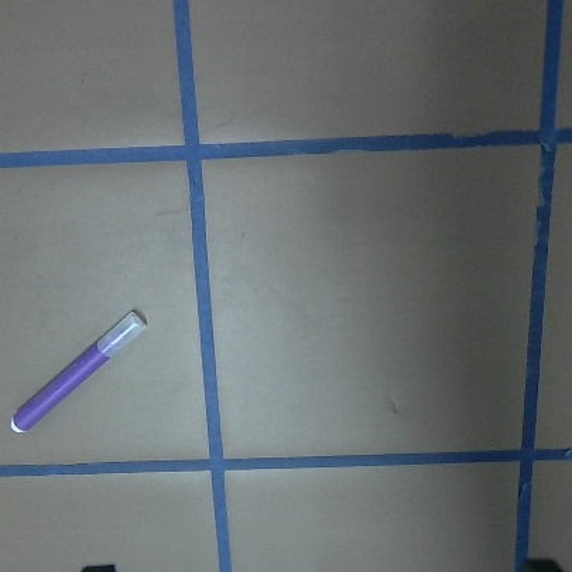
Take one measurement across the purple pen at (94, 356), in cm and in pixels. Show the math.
Actual size ≈ 13.5 cm
Opposite edges: (12, 428), (140, 317)
Apparent size = √((140 − 12)² + (428 − 317)²) = 169 px
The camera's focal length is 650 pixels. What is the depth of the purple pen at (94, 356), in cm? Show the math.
Distance from the camera = focal length × actual size ÷ apparent size = 650 × 13.5 ÷ 169 = 51.9 cm
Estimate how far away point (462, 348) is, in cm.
48.3
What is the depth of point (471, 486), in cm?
51.4
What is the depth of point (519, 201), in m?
0.451
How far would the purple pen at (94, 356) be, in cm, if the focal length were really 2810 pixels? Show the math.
Distance from the camera = focal length × actual size ÷ apparent size = 2810 × 13.5 ÷ 169 = 224.5 cm
